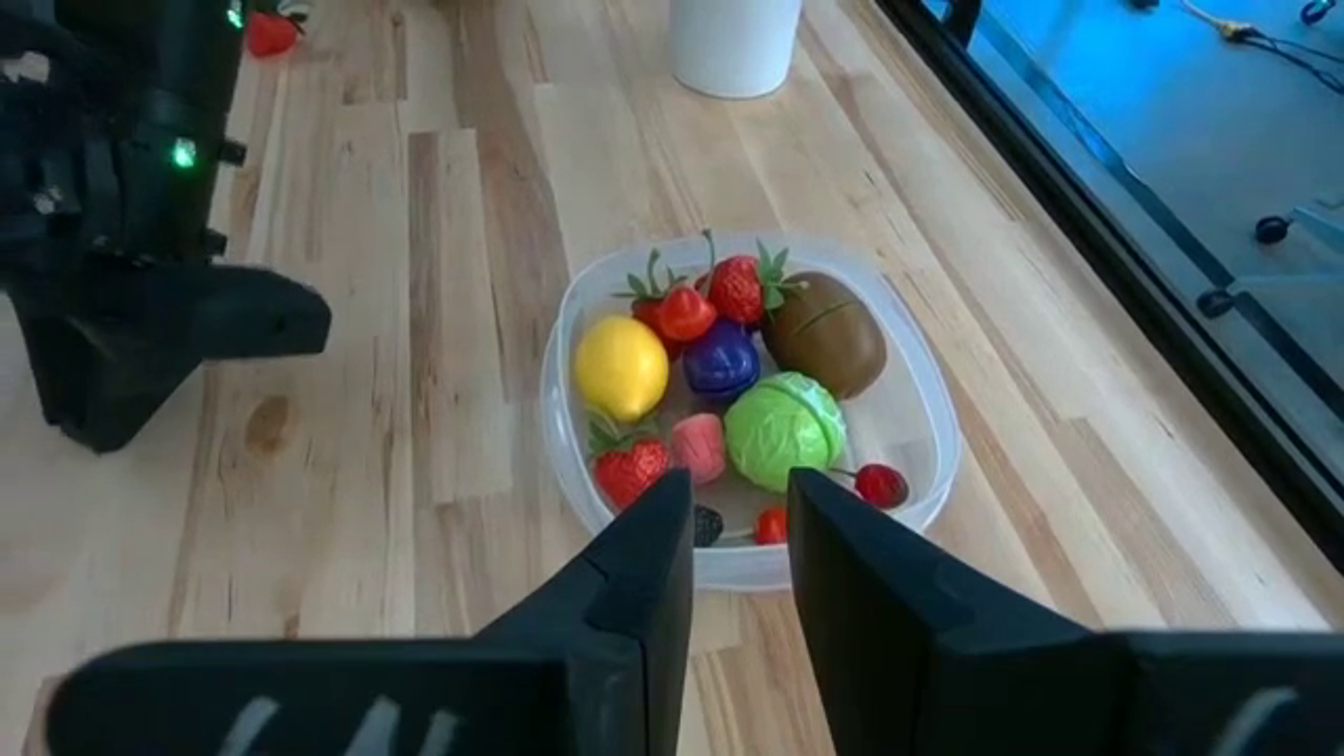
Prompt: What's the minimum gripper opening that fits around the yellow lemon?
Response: ~4.4 cm

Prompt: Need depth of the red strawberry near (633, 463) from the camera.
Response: ~28.1 cm

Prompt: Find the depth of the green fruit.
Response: ~28.8 cm

